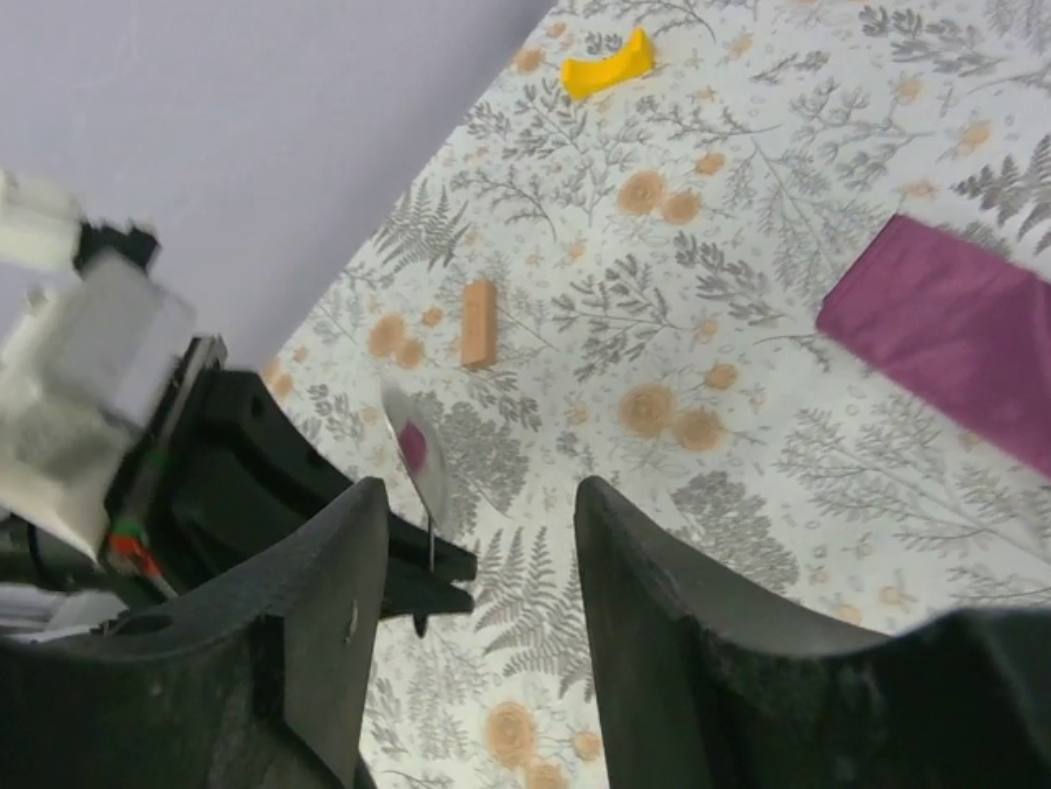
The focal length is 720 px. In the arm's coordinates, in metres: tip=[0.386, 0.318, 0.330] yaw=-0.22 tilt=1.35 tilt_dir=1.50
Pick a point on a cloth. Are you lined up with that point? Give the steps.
Cloth: at (1038, 368)
Spot straight below the gripper: (815, 634)
Offset right in the image: about 0.134 m
Offset up in the image: about 0.117 m
Image right, in the arm's axes = (cos(yaw), sin(yaw)) = (cos(-0.22), sin(-0.22)) = (0.976, -0.218)
Image up, in the arm's axes = (-sin(yaw), cos(yaw)) = (0.218, 0.976)
Move = offset right * image right + offset up * image up = 0.134 * (0.976, -0.218) + 0.117 * (0.218, 0.976) = (0.156, 0.085) m
Goal = tip + move = (0.386, 0.318) + (0.156, 0.085) = (0.542, 0.403) m
Length of the move = sqrt(0.156^2 + 0.085^2) = 0.178 m
Lined up (within 0.02 m)? 0.178 >= 0.02, so no
